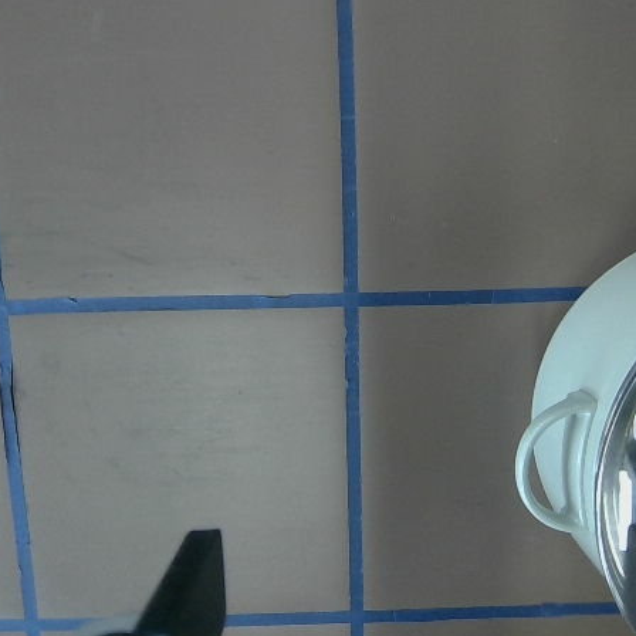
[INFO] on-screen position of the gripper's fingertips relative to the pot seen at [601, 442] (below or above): below
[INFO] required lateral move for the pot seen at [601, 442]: right
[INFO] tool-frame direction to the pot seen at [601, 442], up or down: down
